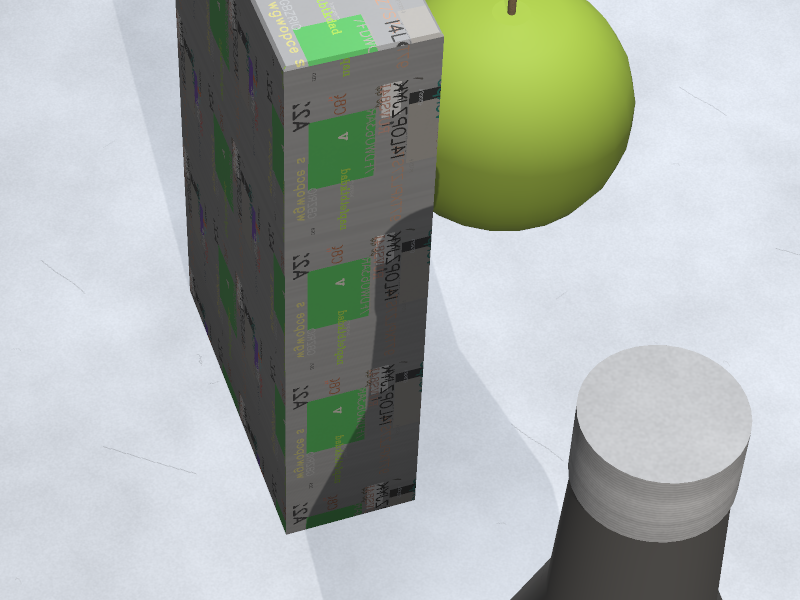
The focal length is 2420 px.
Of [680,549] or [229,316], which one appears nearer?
[680,549]

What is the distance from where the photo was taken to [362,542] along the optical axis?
674 mm

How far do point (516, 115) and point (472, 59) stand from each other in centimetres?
2.1

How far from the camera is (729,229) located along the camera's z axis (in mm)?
756

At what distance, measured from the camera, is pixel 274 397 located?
64.2 centimetres

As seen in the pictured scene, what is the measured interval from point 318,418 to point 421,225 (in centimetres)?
7.1

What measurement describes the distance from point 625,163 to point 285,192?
22.8 centimetres

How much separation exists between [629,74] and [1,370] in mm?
206

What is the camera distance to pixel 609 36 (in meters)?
0.722

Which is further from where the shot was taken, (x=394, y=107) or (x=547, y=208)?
(x=547, y=208)

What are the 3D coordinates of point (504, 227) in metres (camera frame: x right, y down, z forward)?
(0.031, -0.022, 0.729)

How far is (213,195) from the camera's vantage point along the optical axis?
0.657 m

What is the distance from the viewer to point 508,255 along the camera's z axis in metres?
0.746

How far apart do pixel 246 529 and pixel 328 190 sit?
13.8cm

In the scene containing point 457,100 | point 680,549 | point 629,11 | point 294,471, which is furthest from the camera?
point 629,11

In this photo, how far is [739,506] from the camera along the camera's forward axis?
0.687m

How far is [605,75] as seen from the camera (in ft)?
2.335

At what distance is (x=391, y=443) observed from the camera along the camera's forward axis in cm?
65.9

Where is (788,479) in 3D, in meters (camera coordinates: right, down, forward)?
(0.111, 0.051, 0.693)

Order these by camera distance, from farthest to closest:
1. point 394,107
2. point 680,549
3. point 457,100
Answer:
point 457,100 → point 394,107 → point 680,549

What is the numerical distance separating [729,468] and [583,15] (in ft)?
1.086

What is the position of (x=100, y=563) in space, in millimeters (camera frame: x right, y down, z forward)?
(-82, 72, 667)
